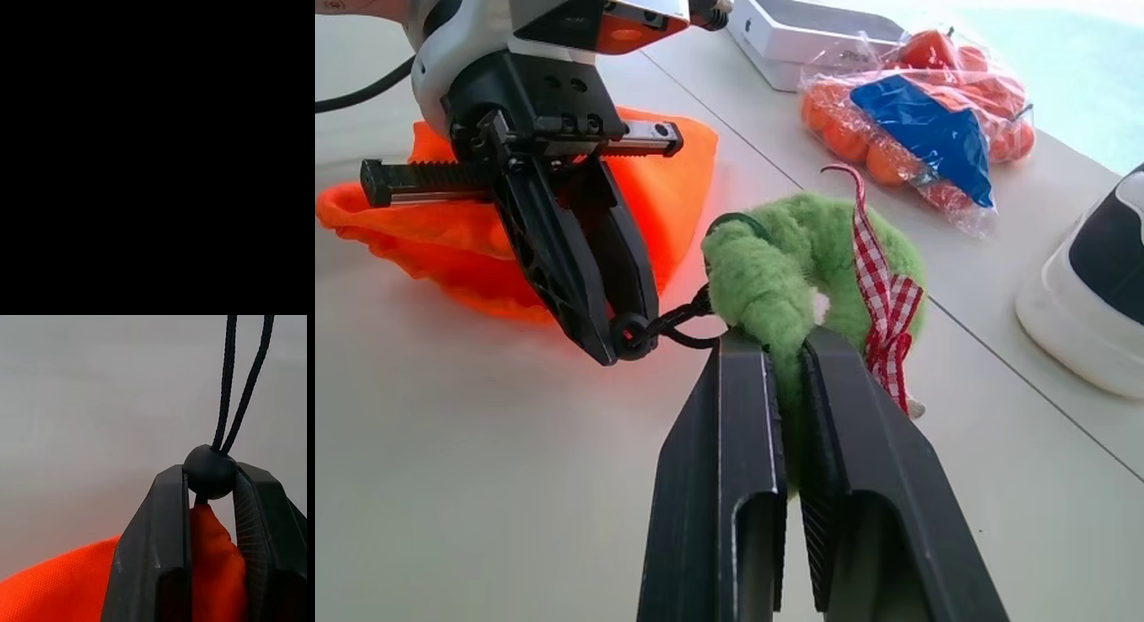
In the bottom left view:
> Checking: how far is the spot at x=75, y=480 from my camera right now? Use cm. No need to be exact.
About 13 cm from the camera.
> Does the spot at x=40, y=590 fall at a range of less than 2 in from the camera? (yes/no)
no
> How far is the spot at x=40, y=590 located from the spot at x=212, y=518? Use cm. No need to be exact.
They're about 5 cm apart.
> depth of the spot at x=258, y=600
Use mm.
That's 65 mm.
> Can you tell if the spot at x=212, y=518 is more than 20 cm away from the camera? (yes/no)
no
